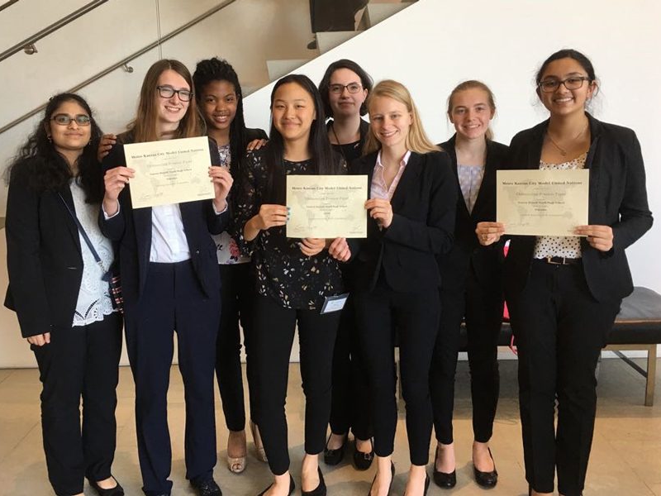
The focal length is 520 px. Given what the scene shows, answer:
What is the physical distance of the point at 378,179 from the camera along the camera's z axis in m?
1.87

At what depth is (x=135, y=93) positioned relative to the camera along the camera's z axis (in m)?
3.29

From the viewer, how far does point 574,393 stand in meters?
1.82

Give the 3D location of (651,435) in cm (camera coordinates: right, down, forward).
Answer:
(159, 93, 264)

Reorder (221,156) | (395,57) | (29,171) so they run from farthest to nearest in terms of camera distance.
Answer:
(395,57) → (221,156) → (29,171)

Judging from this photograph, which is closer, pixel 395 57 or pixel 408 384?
pixel 408 384

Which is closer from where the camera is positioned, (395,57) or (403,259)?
(403,259)

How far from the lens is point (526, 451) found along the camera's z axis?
6.39ft

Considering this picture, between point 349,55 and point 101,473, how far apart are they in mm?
2618

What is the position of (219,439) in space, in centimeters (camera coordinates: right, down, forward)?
(-56, 96, 262)

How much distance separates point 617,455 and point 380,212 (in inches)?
68.8

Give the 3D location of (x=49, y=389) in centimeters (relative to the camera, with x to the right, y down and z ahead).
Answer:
(-99, 50, 183)

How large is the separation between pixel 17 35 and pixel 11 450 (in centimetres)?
247

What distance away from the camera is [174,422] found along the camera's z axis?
2785mm

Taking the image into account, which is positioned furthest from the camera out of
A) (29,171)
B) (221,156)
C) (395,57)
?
(395,57)

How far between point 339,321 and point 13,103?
2.72 metres

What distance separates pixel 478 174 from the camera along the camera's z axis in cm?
199

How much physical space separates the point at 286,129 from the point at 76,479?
1.53 metres

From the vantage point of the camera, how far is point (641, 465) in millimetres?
2378

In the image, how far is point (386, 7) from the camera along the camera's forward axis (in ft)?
10.6

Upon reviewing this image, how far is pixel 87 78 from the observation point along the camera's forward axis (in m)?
3.38

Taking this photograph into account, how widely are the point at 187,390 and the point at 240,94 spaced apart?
118 cm

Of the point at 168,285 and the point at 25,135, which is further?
the point at 25,135
